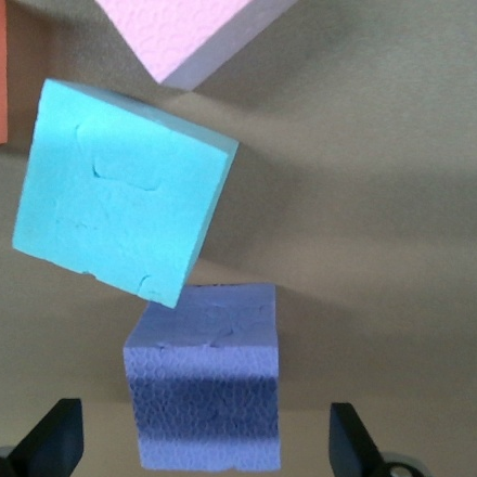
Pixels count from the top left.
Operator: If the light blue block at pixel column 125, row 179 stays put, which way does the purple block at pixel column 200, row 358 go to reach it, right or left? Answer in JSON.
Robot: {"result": "left"}
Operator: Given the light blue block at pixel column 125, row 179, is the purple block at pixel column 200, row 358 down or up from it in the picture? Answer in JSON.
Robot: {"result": "down"}
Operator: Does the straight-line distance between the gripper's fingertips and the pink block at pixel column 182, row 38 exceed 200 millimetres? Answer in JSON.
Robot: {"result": false}
